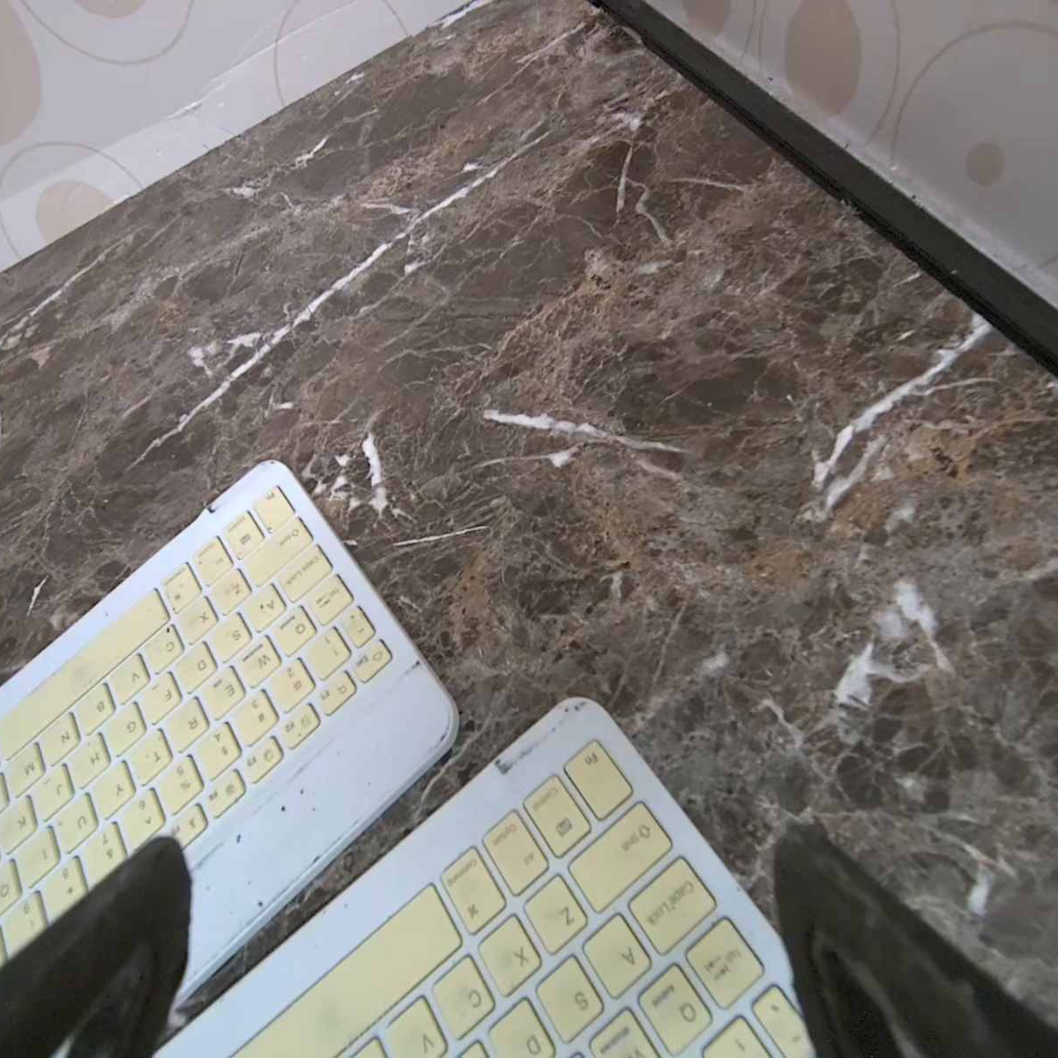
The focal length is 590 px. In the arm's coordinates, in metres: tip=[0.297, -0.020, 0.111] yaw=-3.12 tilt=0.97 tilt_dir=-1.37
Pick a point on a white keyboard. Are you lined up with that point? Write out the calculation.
White keyboard: pixel (234, 711)
Going straight down, the gripper lands at: (564, 862)
Gap right in the image ≈ -0.123 m
Gap up in the image ≈ 0.046 m
Image right, in the arm's axes = (cos(yaw), sin(yaw)) = (cos(-3.12), sin(-3.12)) = (-1.000, -0.022)
Image up, in the arm's axes = (-sin(yaw), cos(yaw)) = (0.022, -1.000)
Move = gap right * image right + gap up * image up = -0.123 * (-1.000, -0.022) + 0.046 * (0.022, -1.000) = (0.124, -0.043) m
Target = tip + move = (0.297, -0.020) + (0.124, -0.043) = (0.421, -0.063) m
Distance to move = sqrt(0.124^2 + (-0.043)^2) = 0.131 m
Lined up (within 0.02 m)? 0.131 >= 0.02, so no
